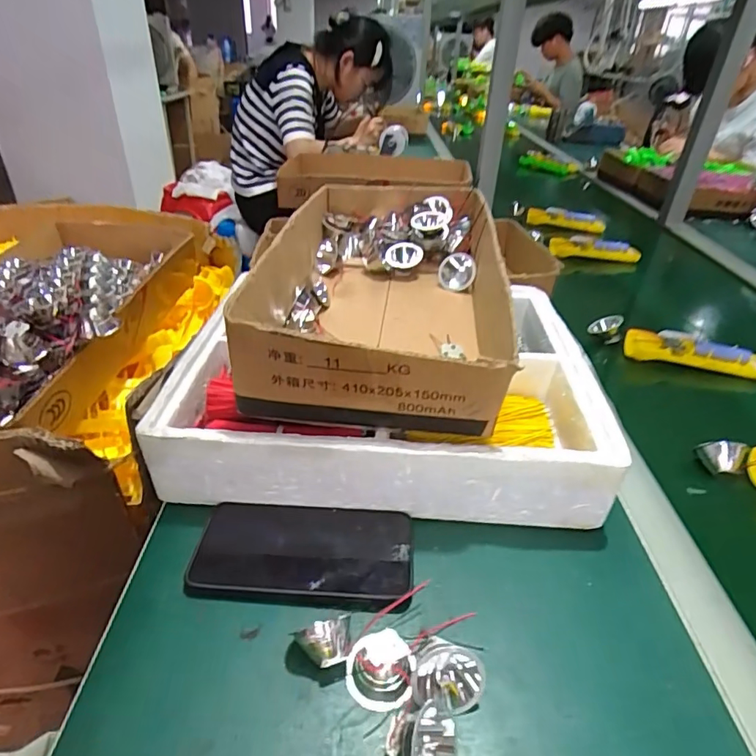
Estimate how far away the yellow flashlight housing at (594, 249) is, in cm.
96.6
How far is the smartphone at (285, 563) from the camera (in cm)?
38.8
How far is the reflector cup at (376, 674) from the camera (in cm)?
31.1
